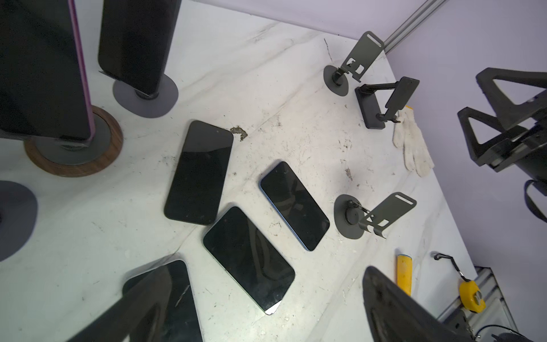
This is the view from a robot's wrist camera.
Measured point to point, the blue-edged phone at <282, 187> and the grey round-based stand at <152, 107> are 238 mm apart.
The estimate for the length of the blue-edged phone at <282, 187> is 145 mm.
